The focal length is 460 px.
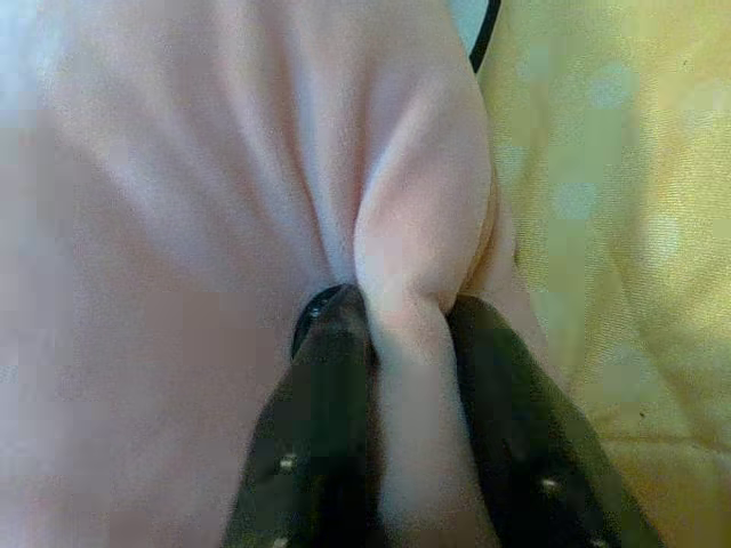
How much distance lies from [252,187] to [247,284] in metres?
0.020

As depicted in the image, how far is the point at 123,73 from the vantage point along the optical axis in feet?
0.287

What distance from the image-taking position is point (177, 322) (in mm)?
91

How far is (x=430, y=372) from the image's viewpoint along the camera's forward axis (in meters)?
0.072

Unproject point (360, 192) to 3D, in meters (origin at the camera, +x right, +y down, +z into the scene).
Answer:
(-0.001, -0.016, 0.092)

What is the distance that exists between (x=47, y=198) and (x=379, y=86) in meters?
0.067

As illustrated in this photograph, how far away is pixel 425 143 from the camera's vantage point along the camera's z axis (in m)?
0.089

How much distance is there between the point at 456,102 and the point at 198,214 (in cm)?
5.6

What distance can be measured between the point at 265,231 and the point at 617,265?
0.272 feet

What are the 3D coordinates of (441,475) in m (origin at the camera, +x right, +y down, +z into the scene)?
(0.011, 0.029, 0.065)

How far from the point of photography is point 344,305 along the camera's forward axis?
8.4 cm

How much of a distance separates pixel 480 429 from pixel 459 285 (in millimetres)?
29

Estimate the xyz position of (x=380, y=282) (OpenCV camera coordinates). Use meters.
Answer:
(0.003, 0.002, 0.083)

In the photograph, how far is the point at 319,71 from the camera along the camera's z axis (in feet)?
0.293

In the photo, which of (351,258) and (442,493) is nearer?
(442,493)

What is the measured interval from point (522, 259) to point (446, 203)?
0.040 meters

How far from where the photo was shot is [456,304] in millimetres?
84

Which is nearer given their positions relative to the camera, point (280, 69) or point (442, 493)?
point (442, 493)

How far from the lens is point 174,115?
9.0 centimetres

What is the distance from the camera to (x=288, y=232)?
98 mm
